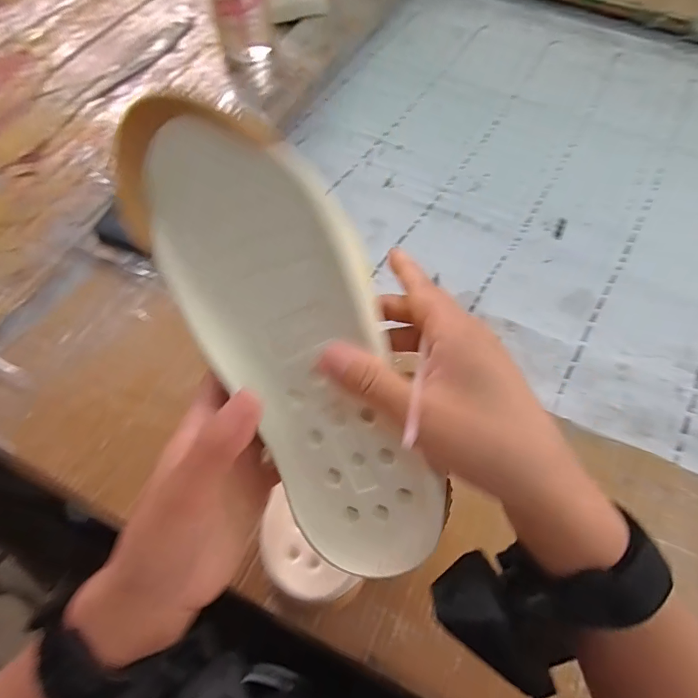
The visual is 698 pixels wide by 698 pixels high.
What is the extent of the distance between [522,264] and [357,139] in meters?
0.314

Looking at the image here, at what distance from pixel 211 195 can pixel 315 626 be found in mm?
322

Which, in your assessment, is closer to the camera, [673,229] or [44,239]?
[44,239]

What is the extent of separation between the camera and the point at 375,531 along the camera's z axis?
21.8 centimetres

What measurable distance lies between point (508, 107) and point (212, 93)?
18.21 inches

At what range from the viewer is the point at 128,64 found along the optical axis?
660mm

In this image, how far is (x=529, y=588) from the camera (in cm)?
17.9

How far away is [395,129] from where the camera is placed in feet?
2.184

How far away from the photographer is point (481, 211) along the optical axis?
1.919 feet

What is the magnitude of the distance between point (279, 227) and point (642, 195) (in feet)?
2.009

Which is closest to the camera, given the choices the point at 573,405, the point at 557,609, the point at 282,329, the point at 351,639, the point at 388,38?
the point at 557,609

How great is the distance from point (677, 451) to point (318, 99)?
68.7 cm

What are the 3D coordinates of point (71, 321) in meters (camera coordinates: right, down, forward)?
(-0.292, -0.029, 0.450)

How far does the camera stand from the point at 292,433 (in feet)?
0.729

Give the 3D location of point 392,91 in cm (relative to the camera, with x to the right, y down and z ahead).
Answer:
(7.2, -42.6, 70.5)

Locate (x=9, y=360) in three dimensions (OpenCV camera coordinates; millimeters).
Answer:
(-340, 11, 428)

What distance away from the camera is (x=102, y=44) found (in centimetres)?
66.6

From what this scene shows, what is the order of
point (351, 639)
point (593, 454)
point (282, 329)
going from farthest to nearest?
1. point (593, 454)
2. point (351, 639)
3. point (282, 329)

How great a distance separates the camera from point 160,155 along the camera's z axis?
21.2 cm

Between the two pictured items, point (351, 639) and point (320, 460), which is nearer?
point (320, 460)

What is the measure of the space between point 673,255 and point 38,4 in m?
1.058

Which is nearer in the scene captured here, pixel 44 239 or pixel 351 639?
pixel 351 639

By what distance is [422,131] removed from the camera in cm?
66.3
